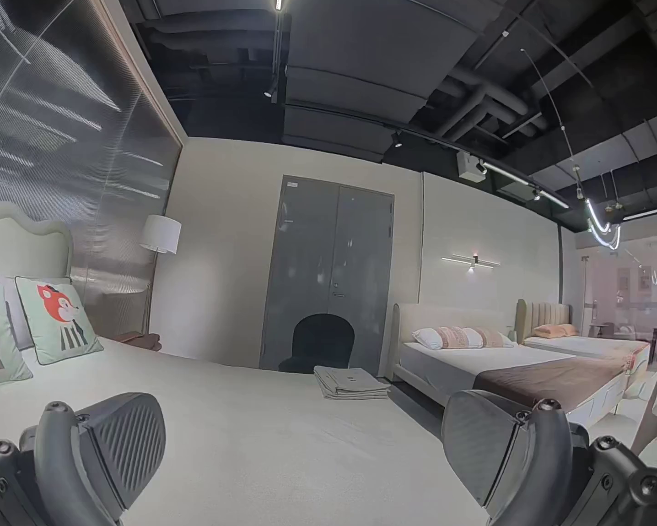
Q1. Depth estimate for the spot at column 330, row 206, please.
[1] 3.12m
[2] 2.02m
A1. 1

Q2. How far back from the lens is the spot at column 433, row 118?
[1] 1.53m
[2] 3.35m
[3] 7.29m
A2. 2

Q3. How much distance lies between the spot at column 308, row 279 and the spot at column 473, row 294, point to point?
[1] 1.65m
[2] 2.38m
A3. 2

